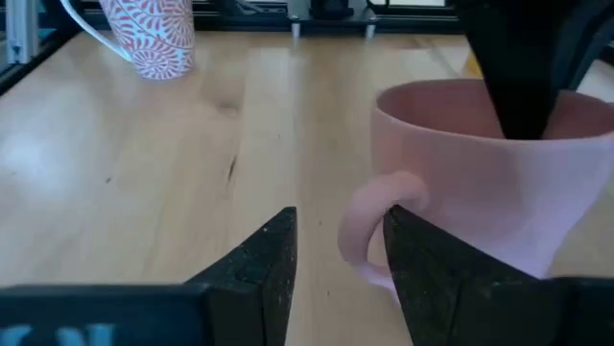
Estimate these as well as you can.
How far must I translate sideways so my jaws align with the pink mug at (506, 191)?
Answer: Right: 5.1 cm
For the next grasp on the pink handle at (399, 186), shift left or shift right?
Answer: Right
